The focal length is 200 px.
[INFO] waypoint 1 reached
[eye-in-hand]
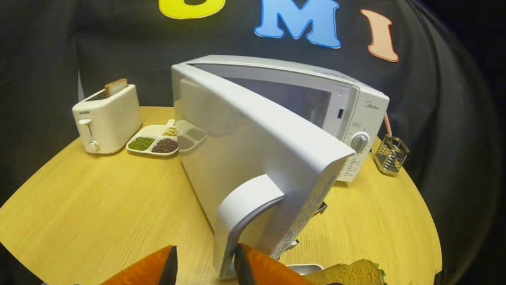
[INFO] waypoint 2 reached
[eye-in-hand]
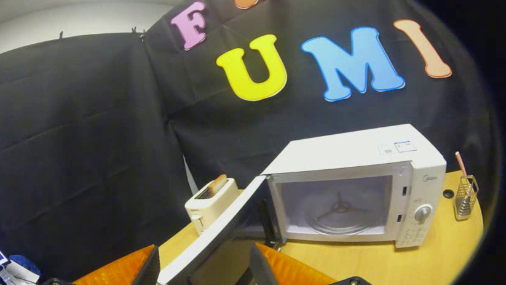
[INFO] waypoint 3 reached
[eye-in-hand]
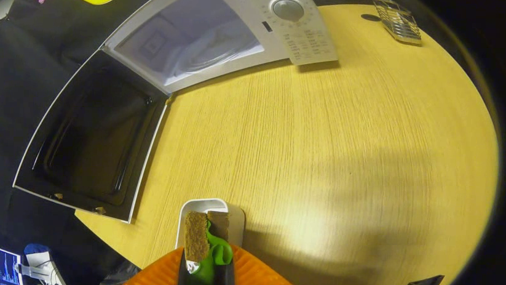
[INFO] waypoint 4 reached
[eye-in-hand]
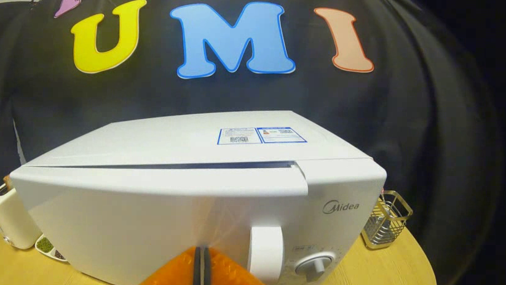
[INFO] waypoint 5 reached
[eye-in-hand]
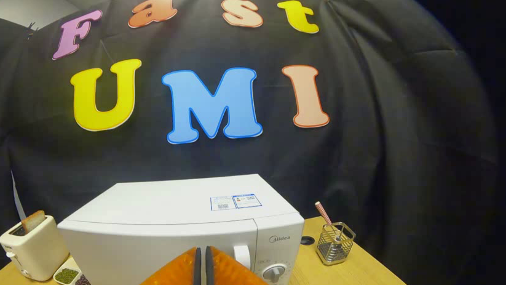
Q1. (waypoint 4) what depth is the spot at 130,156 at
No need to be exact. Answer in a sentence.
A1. The picture puts the spot at 130,156 at a depth of 14 cm.

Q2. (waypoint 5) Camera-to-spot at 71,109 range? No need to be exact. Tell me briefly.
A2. The spot at 71,109 is at a depth of 56 cm.

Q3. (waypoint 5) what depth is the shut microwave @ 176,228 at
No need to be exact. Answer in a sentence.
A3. As far as I can tell, the shut microwave @ 176,228 is 21 cm from the camera.

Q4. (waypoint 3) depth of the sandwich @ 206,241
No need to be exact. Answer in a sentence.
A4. The camera sees the sandwich @ 206,241 at a depth of 11 cm.

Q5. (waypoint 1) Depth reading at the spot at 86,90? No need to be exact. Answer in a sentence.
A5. The distance from the camera to the spot at 86,90 is 77 cm.

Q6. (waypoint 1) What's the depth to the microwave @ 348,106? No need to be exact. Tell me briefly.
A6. Measured from the camera, the microwave @ 348,106 is 36 cm away.

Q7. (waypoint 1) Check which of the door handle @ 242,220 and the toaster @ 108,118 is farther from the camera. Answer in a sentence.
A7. Between the door handle @ 242,220 and the toaster @ 108,118, the greater distance from the camera belongs to the toaster.

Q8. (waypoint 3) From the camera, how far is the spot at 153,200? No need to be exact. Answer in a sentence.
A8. In camera coordinates, the spot at 153,200 has a depth of 32 cm.

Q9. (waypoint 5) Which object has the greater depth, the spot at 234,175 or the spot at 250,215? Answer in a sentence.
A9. From the camera's viewpoint, the farther of the spot at 234,175 and the spot at 250,215 is the spot at 234,175.

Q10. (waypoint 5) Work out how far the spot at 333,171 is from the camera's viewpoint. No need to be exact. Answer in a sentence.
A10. Relative to the camera, the spot at 333,171 sits at a depth of 79 cm.

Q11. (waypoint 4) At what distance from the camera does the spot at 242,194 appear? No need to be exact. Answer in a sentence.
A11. The camera is separated from the spot at 242,194 by 11 cm.

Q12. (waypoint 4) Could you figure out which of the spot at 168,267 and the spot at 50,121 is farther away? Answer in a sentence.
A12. Between the spot at 168,267 and the spot at 50,121, the greater distance from the camera belongs to the spot at 50,121.

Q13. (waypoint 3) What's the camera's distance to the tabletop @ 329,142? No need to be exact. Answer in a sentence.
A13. As far as I can tell, the tabletop @ 329,142 is 24 cm from the camera.

